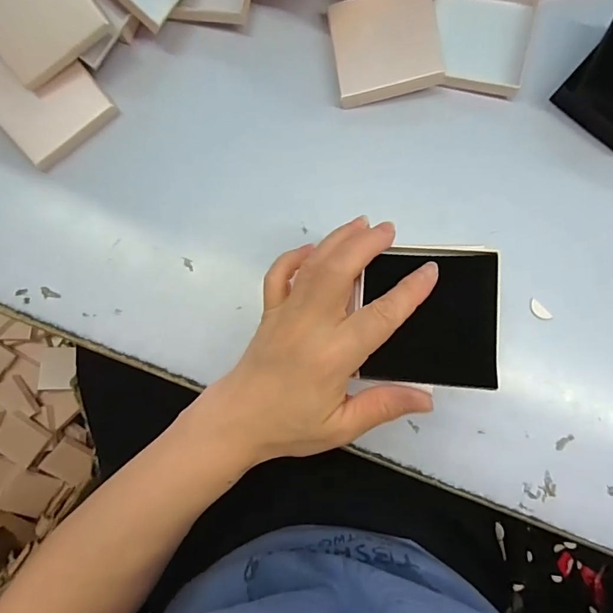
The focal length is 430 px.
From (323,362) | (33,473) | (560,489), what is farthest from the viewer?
(33,473)

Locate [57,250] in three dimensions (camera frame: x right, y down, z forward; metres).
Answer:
(-0.190, -0.043, 0.325)

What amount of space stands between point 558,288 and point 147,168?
0.32m

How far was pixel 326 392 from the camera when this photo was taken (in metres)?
0.22

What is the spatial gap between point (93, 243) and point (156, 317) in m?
0.07

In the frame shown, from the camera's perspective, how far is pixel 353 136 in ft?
1.09

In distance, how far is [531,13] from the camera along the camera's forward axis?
31.8 cm

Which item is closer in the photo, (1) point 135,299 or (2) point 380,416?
(2) point 380,416

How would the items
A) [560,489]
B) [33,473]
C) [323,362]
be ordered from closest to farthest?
[323,362] → [560,489] → [33,473]

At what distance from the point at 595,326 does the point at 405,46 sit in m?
0.24

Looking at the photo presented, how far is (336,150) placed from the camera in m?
0.33

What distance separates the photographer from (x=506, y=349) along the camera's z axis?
0.31 meters

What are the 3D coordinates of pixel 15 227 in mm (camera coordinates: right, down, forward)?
(-224, -61, 326)

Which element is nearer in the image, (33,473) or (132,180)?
(132,180)

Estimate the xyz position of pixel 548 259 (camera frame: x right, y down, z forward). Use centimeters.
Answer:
(17.6, -3.5, 31.2)

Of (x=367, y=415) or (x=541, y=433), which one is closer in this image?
(x=367, y=415)

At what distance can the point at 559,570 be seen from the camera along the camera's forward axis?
751 millimetres

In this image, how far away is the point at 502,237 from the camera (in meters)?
0.32

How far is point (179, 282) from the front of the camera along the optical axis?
32.0 cm

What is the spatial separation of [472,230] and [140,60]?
0.945 ft

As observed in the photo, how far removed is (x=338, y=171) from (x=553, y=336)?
198 millimetres

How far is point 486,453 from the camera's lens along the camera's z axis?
1.009ft

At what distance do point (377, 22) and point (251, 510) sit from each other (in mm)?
396
